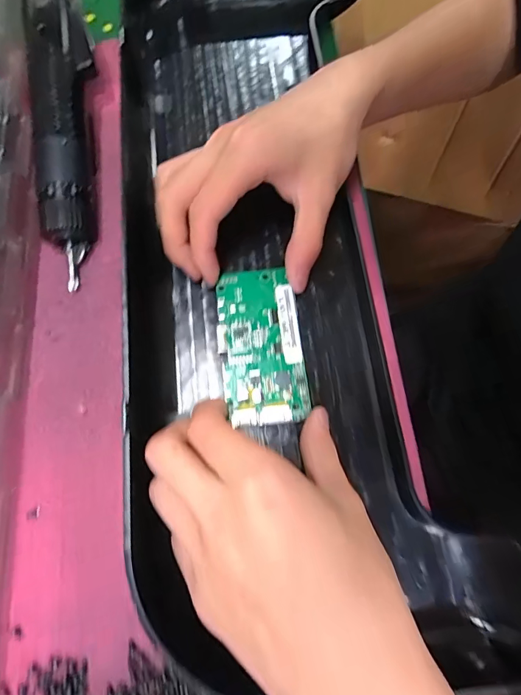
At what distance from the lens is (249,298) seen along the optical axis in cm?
25.4

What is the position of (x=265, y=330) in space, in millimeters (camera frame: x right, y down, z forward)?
(3, -10, 247)

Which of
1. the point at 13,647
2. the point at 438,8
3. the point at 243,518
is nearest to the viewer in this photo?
the point at 243,518

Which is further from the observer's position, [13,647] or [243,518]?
[13,647]

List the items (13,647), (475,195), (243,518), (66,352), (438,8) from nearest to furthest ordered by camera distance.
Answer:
(243,518) < (13,647) < (66,352) < (438,8) < (475,195)

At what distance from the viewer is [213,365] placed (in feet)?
0.796

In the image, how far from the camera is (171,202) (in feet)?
0.777

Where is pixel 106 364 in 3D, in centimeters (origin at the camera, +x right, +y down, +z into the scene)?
(-9.5, 1.0, 25.2)

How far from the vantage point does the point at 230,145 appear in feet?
0.716

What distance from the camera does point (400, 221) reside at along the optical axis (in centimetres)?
67.9

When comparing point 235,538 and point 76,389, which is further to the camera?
point 76,389

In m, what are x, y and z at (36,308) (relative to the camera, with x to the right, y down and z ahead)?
(-0.144, -0.025, 0.264)

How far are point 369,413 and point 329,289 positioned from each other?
0.080 meters

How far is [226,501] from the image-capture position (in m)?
0.162

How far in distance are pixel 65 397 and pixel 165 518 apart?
0.349 ft

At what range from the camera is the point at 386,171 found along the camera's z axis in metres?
0.487

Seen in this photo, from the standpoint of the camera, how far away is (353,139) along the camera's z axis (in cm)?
24.3

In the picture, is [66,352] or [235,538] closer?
[235,538]

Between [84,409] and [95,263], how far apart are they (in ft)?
0.323

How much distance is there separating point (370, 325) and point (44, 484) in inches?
8.28

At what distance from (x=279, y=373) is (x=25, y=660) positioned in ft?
0.630

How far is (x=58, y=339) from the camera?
25.8cm

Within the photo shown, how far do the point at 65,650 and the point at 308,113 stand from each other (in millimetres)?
308
